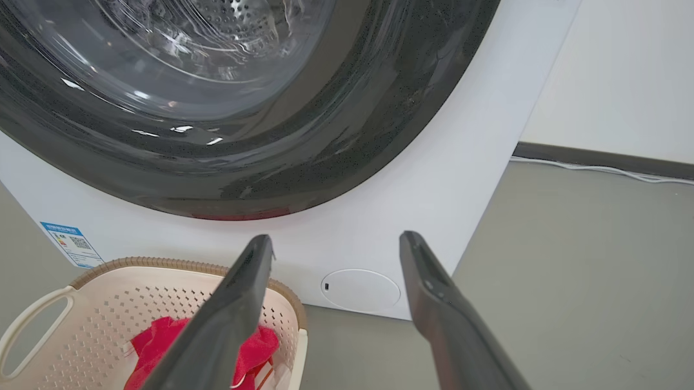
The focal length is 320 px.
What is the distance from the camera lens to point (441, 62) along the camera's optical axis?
0.232m

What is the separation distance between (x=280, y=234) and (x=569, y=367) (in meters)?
0.526

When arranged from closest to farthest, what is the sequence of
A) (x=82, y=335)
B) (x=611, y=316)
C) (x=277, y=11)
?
(x=277, y=11) < (x=82, y=335) < (x=611, y=316)

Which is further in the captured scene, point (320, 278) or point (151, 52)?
point (320, 278)

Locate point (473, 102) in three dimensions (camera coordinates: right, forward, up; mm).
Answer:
(105, 274, 78)

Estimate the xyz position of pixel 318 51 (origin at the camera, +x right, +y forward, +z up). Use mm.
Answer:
(-23, 254, 114)

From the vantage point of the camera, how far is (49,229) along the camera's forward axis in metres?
0.446

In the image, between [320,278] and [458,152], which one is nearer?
[458,152]

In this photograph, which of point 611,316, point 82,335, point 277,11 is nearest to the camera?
point 277,11

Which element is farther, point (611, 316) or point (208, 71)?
point (611, 316)

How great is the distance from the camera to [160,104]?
0.317 m

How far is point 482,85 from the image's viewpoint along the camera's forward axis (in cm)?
26.4

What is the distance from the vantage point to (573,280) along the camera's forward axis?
639mm

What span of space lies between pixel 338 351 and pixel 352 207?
0.863ft

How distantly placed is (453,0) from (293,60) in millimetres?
135

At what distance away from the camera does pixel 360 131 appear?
279mm

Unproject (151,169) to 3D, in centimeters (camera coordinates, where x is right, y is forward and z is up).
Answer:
(-21.0, 32.8, 2.7)

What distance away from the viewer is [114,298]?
16.22 inches

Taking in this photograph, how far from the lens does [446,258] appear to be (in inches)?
16.53

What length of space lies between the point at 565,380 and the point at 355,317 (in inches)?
13.84

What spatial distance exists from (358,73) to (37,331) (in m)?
0.579

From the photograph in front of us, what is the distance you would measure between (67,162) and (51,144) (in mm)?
23

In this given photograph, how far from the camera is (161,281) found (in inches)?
16.28
